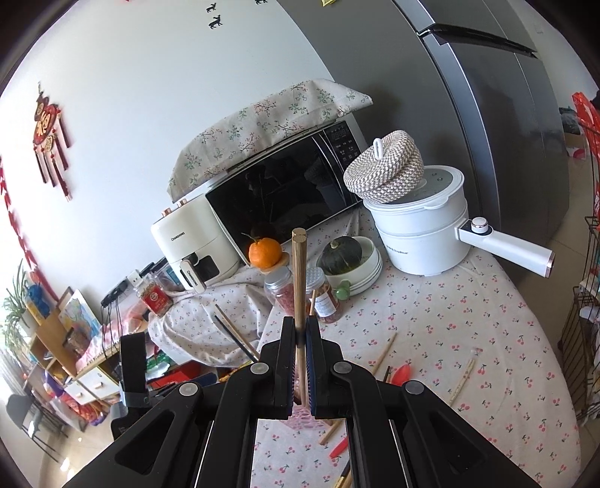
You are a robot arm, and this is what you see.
i need the depth for the spot at pixel x=236, y=254
In mm, please. Roughly is fine. Tell me briefly.
Maybe 782 mm.
What is the depth value of the spot at pixel x=300, y=458 (mm)? Roughly is fine. Tell me briefly.
Close to 266 mm.
does the camera sit more than 390 mm from the spot at pixel x=185, y=324
yes
Quick one: depth of the spot at pixel x=447, y=285 (mm)? Roughly is fine. Tell me briefly.
Around 407 mm.
Work out how far the spot at pixel x=240, y=327 is from the camera's viewpoint. In mm, please. Roughly is fine. Tell me briefly.
Its depth is about 759 mm.
What depth would a depth sensor at the camera report for the spot at pixel x=224, y=387 (mm)? Roughly is fine. Tell me briefly.
The camera is 68 mm from the spot at pixel x=224, y=387.
